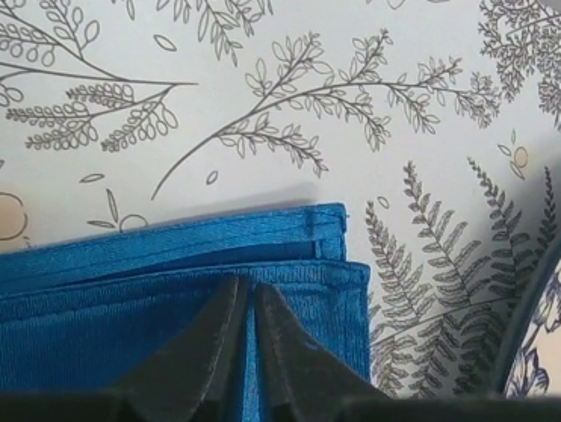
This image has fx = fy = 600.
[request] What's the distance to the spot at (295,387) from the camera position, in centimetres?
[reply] Roughly 8.2 cm from the viewpoint.
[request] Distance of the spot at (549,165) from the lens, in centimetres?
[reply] Somewhere near 22.5 cm.
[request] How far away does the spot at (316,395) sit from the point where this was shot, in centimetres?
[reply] Somewhere near 7.8 cm.
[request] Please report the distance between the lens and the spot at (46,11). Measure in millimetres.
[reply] Looks like 124 mm.
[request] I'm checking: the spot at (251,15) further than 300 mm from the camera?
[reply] Nope
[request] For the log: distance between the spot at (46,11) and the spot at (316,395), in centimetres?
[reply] About 9.8 cm apart.
